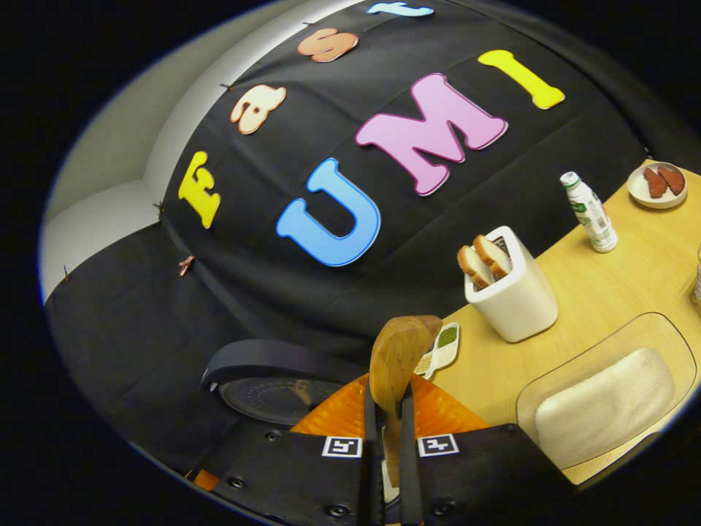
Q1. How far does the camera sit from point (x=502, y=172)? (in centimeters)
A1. 50.7 centimeters

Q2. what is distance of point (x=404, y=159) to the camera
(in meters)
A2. 0.595 meters

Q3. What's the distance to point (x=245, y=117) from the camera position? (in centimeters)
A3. 70.3 centimeters

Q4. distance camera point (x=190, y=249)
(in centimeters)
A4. 101.1 centimeters

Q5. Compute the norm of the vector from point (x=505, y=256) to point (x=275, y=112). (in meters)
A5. 0.888 meters

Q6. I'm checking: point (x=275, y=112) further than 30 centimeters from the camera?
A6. Yes

